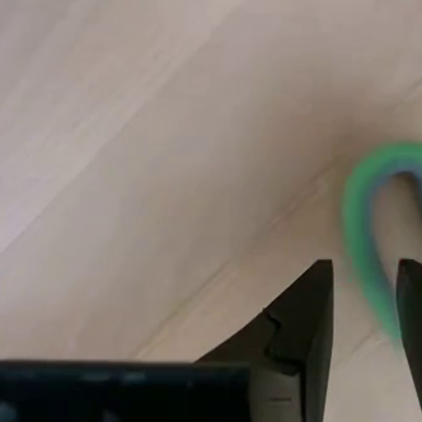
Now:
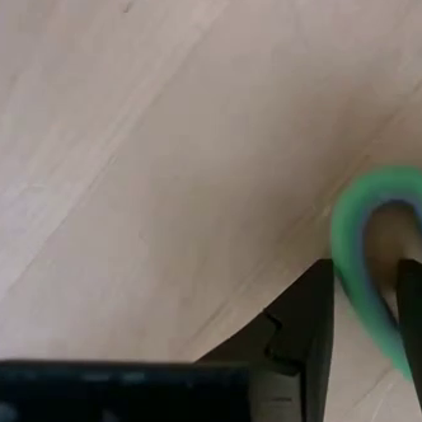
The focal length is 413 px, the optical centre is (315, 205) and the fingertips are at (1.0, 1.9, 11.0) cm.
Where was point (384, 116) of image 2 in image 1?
[386, 107]
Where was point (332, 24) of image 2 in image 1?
[343, 26]
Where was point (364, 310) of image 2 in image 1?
[357, 274]
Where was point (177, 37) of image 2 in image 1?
[186, 34]
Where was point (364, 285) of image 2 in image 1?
[364, 251]
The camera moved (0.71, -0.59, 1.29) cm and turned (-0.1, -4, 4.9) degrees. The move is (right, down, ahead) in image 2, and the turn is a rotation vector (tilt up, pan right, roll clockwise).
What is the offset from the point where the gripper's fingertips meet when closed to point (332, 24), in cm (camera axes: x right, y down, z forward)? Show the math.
In image 1: (343, 26)
Lens distortion: small
Without the rotation = (343, 26) rotated by (0.1, 4, -4.9) degrees = (357, 21)
Disparity in x = 357 - 332 = 25 px
Pixels from centre = 357 - 315 = 42 px
Depth = (focal length × move right - pixels from centre × move ahead) / disparity = (413 × 0.71 - 42 × 1.29) / 25 = (293.23 - 54.18) / 25 = 239.05 / 25 = 9.6 cm
Right of the camera = (x - centre x) × depth / focal length = (332 - 315) × 9.6 / 413 = 0.4 cm
Down from the camera = (y - centre y) × depth / focal length = (24 - 205) × 9.6 / 413 = -4.2 cm
Offset = (right, down, depth) - fingertips = (0.4, -4.2, 9.6) - (1.0, 1.9, 11.0) = (-0.6, -6.1, -1.4) cm
Between the fingers? no
